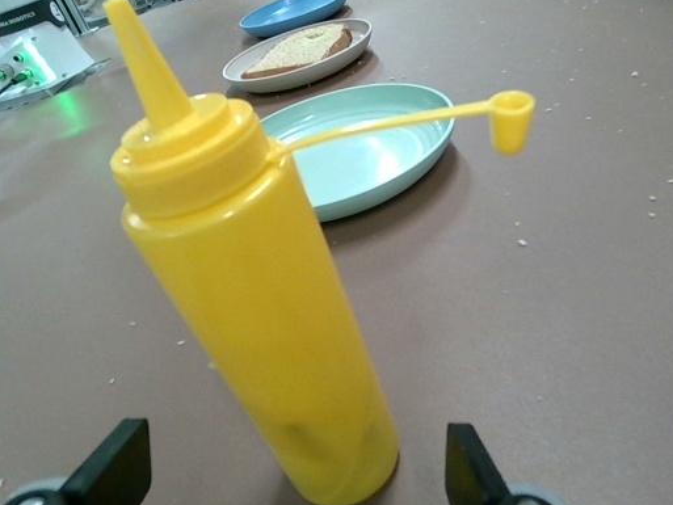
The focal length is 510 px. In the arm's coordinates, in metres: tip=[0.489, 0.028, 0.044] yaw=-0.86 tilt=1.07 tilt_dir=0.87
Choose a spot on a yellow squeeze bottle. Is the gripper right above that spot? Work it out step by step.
Yellow squeeze bottle: at (221, 221)
Spot straight below the gripper: (302, 433)
Gap right in the picture ≈ 0.008 m (measured parallel to the ground, though from here the point appears left of the landing spot)
Gap up in the picture ≈ 0.002 m
Picture right, in the arm's axes = (cos(yaw), sin(yaw)) = (cos(-0.86), sin(-0.86)) = (0.652, -0.758)
Picture up, in the arm's axes = (-sin(yaw), cos(yaw)) = (0.758, 0.652)
Move = gap right * picture right + gap up * picture up = 0.008 * (0.652, -0.758) + 0.002 * (0.758, 0.652) = (0.007, -0.005) m
Goal = tip + move = (0.489, 0.028) + (0.007, -0.005) = (0.496, 0.023) m
Length of the move = sqrt(0.007^2 + (-0.005)^2) = 0.009 m
Lined up (within 0.02 m)? 0.009 < 0.02, so yes
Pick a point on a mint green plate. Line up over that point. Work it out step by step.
Mint green plate: at (352, 173)
Spot straight below the gripper: (302, 433)
Gap right in the picture ≈ 0.014 m
Gap up in the picture ≈ 0.244 m
Picture right, in the arm's axes = (cos(yaw), sin(yaw)) = (cos(-0.86), sin(-0.86)) = (0.652, -0.758)
Picture up, in the arm's axes = (-sin(yaw), cos(yaw)) = (0.758, 0.652)
Move = gap right * picture right + gap up * picture up = 0.014 * (0.652, -0.758) + 0.244 * (0.758, 0.652) = (0.194, 0.148) m
Goal = tip + move = (0.489, 0.028) + (0.194, 0.148) = (0.683, 0.176) m
Length of the move = sqrt(0.194^2 + 0.148^2) = 0.244 m
Lined up already (within 0.02 m)? 0.244 >= 0.02, so no
